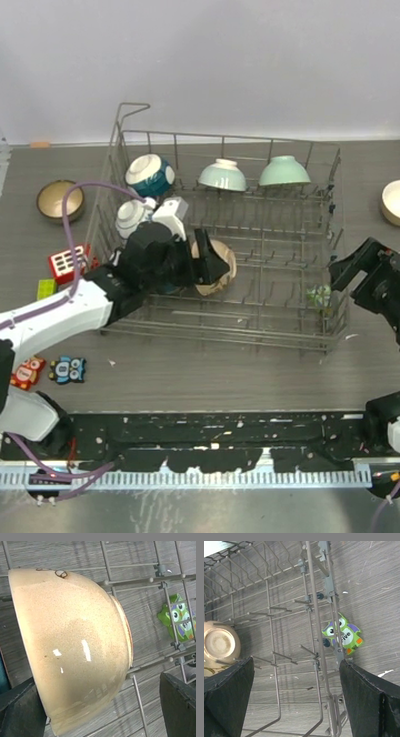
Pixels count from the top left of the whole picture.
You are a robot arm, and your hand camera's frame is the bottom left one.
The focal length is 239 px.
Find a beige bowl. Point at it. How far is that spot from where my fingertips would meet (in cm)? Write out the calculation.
Where the fingertips would meet: at (105, 677), depth ~ 14.9 cm
Beige bowl: at (74, 642), depth ~ 12.0 cm
Ahead = object depth - fingertip depth = 12.0 - 14.9 = -2.9 cm
Right of the fingertips ~ -1.5 cm
Down from the fingertips ~ -2.1 cm
Total distance = sqrt(ahead**2 + right**2 + down**2) = sqrt((-2.9)**2 + (-1.5)**2 + (-2.1)**2) = 3.9 cm
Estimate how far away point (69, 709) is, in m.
0.124
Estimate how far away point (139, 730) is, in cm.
33.3
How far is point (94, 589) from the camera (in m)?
0.138
